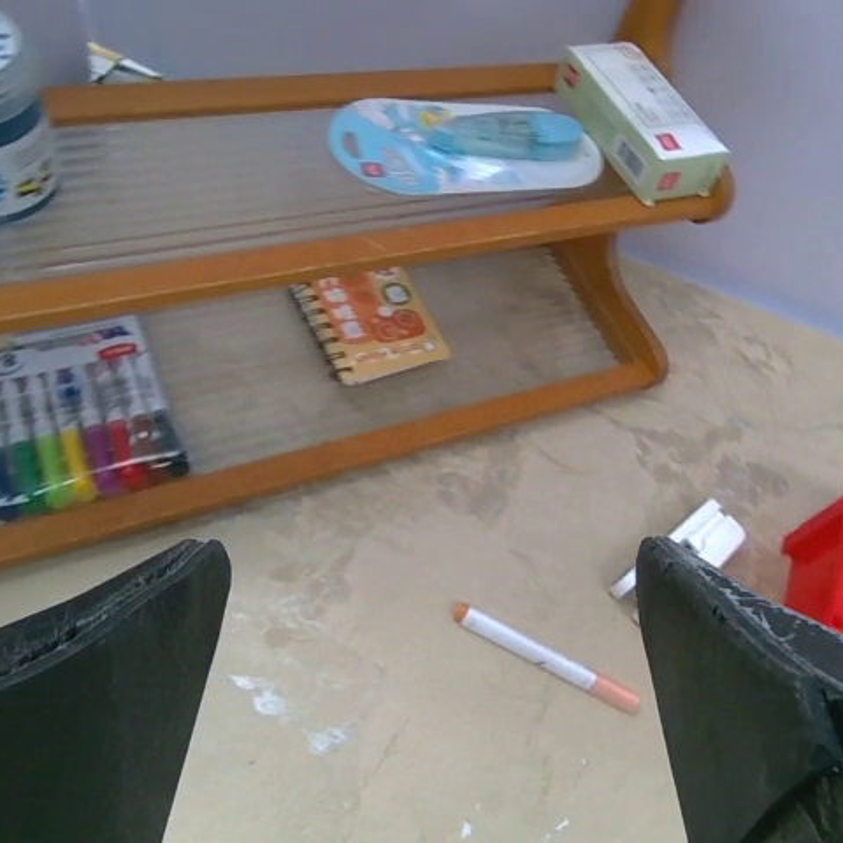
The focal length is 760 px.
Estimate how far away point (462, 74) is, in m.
0.475
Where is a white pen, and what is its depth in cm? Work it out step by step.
Pixel: (543, 654)
Opposite edges: (453, 608), (639, 707)
Apparent size = sqrt((639 - 453)^2 + (707 - 608)^2) = 211 px
Actual size ≈ 12.6 cm
Depth = focal length * actual size / apparent size = 760 * 12.6 / 211 = 45.4 cm
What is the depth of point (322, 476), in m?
0.462
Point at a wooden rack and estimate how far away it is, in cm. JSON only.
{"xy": [241, 273], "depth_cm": 35.2}
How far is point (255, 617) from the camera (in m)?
0.427
